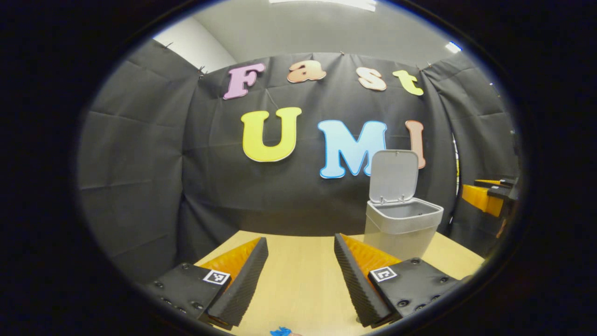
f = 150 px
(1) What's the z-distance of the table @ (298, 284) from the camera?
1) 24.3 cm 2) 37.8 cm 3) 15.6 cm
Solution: 2) 37.8 cm
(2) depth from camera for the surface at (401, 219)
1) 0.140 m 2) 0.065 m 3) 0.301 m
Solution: 3) 0.301 m
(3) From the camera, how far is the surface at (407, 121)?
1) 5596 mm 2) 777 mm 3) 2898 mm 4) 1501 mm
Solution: 2) 777 mm
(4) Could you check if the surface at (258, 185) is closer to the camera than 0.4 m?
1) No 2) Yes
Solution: 1) No
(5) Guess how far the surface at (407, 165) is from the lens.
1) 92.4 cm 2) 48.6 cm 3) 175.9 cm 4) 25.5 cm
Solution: 2) 48.6 cm
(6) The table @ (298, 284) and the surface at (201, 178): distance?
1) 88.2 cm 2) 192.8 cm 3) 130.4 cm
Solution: 1) 88.2 cm
